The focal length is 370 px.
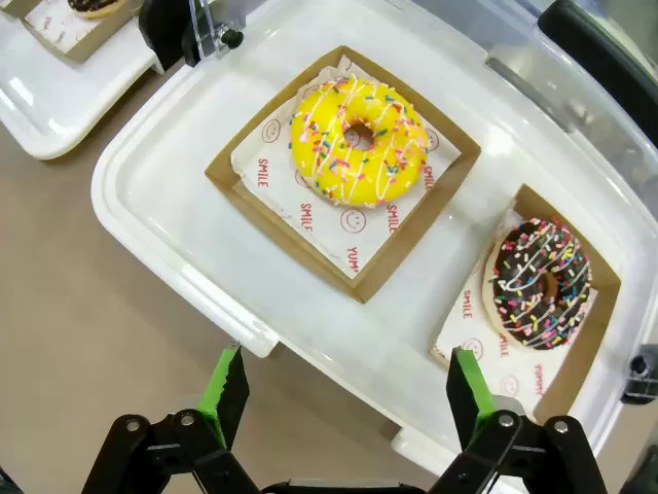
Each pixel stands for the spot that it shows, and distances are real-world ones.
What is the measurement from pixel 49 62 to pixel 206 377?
328 millimetres

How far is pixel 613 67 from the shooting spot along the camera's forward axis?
0.072 m

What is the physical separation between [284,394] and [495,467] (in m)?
0.189

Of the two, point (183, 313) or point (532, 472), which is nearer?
point (532, 472)

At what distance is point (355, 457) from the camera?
0.239 meters

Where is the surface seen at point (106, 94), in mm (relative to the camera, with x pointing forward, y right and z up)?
(230, -172, 125)

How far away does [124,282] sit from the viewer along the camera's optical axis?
0.239 m

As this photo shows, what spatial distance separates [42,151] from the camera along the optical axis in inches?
8.63

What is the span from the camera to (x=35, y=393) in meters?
0.217

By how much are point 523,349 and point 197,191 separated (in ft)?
0.881

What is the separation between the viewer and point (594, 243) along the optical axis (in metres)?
0.278

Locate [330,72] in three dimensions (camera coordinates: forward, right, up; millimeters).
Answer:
(246, 0, 133)

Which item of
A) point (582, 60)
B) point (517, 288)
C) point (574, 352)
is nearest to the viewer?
point (582, 60)

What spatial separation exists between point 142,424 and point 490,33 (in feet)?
1.169

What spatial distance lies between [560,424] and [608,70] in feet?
0.330

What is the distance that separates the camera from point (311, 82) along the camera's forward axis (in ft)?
0.802

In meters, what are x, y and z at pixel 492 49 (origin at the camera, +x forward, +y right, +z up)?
(0.275, 0.146, 0.186)

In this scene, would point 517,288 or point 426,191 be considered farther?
point 426,191

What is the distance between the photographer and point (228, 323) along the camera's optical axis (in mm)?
218

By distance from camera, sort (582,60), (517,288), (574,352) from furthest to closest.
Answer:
(574,352) > (517,288) > (582,60)

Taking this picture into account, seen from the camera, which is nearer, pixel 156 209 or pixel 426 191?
pixel 156 209

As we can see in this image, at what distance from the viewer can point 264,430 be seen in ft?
0.773

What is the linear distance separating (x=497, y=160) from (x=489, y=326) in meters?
0.134
